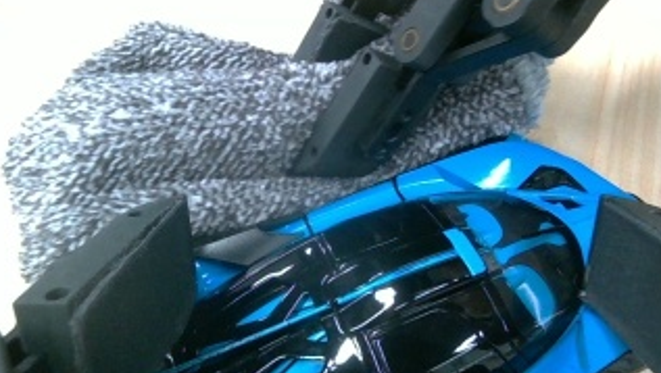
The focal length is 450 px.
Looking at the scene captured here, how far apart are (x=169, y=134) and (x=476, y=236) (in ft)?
0.238

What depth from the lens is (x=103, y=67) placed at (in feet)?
0.382

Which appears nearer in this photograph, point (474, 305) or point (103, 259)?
point (103, 259)

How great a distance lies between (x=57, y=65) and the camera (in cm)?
19.0

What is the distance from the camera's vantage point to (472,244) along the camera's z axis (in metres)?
0.092

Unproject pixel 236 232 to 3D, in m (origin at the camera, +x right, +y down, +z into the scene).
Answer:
(-0.022, 0.011, 0.107)

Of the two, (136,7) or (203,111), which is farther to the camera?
(136,7)

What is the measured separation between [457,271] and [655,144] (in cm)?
11.6

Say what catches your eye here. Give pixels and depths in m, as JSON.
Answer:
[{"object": "toy car", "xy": [395, 305], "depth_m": 0.084}]

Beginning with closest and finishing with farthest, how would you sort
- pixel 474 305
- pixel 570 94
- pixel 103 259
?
pixel 103 259, pixel 474 305, pixel 570 94

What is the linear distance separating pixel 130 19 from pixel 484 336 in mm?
202

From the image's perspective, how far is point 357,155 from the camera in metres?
0.115

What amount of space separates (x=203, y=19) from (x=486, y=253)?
17.1 cm

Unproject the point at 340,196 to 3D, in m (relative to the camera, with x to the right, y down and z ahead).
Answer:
(0.003, 0.003, 0.117)

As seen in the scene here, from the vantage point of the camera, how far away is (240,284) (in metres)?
0.091

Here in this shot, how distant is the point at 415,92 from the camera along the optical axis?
0.104m

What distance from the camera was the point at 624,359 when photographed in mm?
86

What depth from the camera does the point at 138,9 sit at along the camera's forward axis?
214mm
